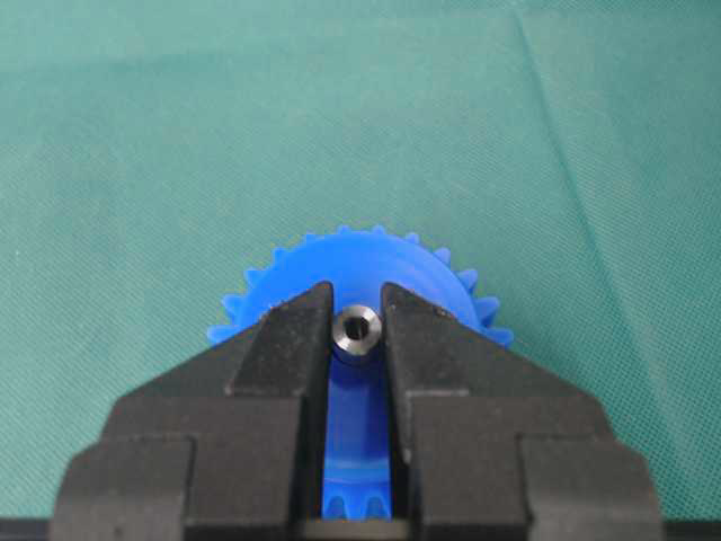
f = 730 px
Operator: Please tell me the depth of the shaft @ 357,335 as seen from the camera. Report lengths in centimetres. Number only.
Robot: 15.3
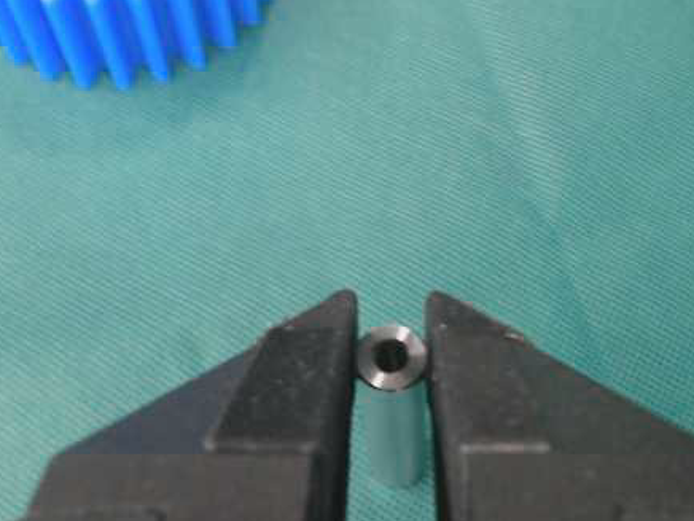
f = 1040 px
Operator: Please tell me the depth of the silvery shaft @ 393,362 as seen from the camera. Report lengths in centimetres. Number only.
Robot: 14.4
